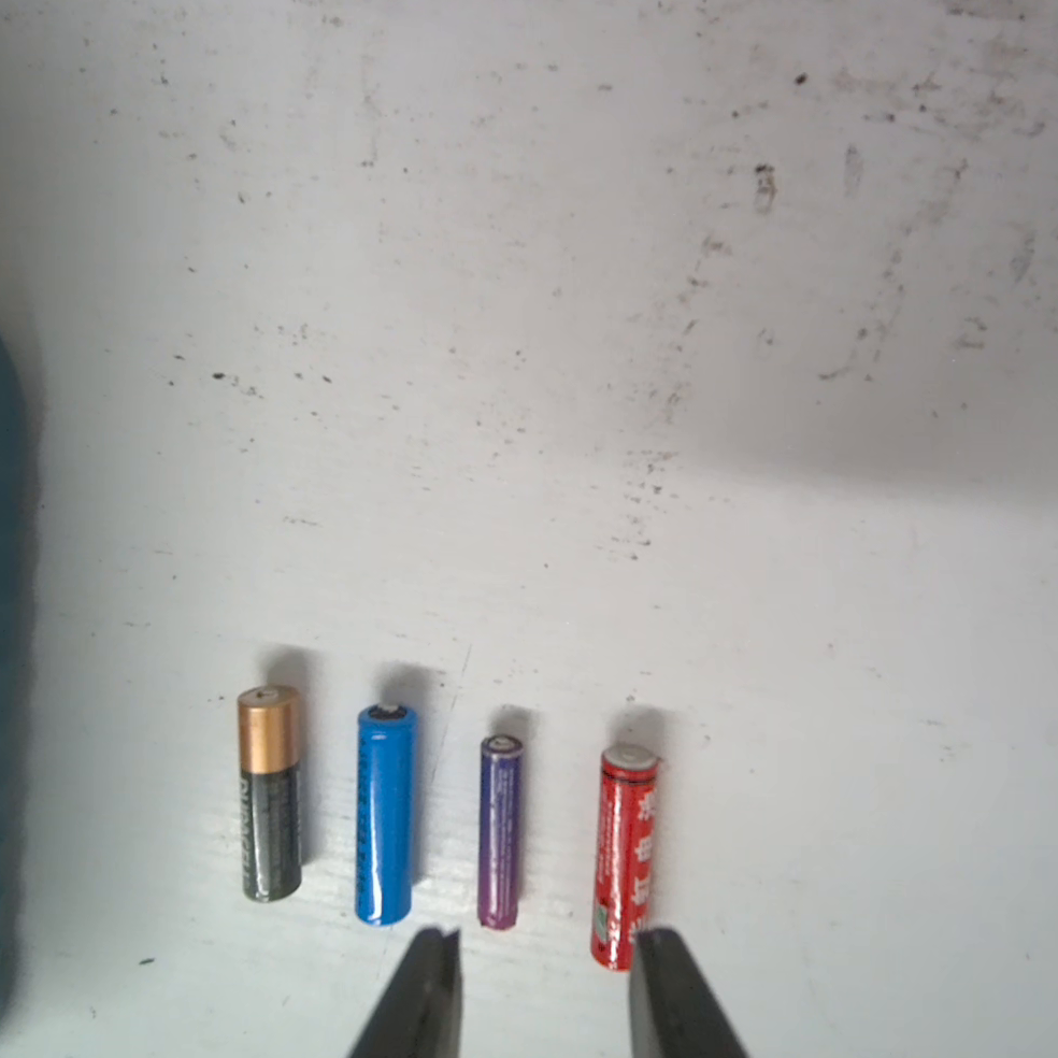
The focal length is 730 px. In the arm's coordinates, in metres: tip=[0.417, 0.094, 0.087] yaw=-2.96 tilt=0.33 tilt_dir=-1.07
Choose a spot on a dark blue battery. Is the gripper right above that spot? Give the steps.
Dark blue battery: pixel (386, 791)
Going straight down, the gripper lands at: (564, 733)
Gap right in the image ≈ -0.041 m
Gap up in the image ≈ -0.011 m
Image right, in the arm's axes = (cos(yaw), sin(yaw)) = (cos(-2.96), sin(-2.96)) = (-0.984, -0.181)
Image up, in the arm's axes = (-sin(yaw), cos(yaw)) = (0.181, -0.984)
Move = gap right × image right + gap up × image up = -0.041 × (-0.984, -0.181) + (-0.011) × (0.181, -0.984) = (0.038, 0.018) m
Goal = tip + move = (0.417, 0.094) + (0.038, 0.018) = (0.455, 0.112) m
Distance to move = √(0.038² + 0.018²) = 0.042 m
Lined up (within 0.02 m)? 0.042 ≥ 0.02, so no
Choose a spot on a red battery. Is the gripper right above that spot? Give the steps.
Red battery: pixel (629, 769)
Going straight down, the gripper lands at: (564, 733)
Gap right in the image ≈ 0.016 m
Gap up in the image ≈ -0.003 m
Image right, in the arm's axes = (cos(yaw), sin(yaw)) = (cos(-2.96), sin(-2.96)) = (-0.984, -0.181)
Image up, in the arm's axes = (-sin(yaw), cos(yaw)) = (0.181, -0.984)
Move = gap right × image right + gap up × image up = 0.016 × (-0.984, -0.181) + (-0.003) × (0.181, -0.984) = (-0.016, 0.000) m
Goal = tip + move = (0.417, 0.094) + (-0.016, 0.000) = (0.401, 0.094) m
Distance to move = √((-0.016)² + 0.000²) = 0.016 m
Lined up (within 0.02 m)? 0.016 < 0.02, so yes
